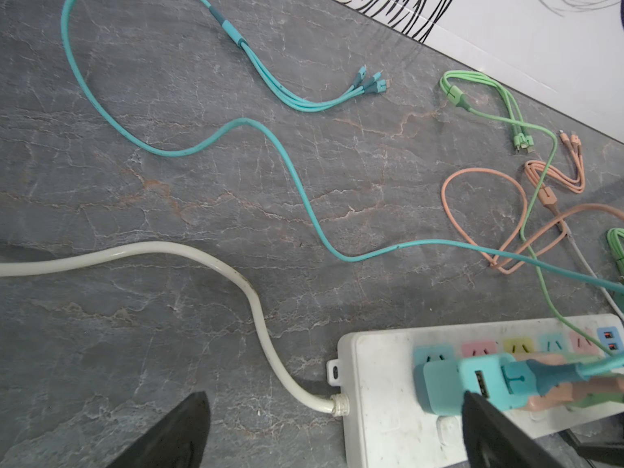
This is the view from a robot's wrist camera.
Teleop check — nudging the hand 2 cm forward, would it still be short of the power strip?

yes

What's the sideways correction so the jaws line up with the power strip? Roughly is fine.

That's 4 cm to the right.

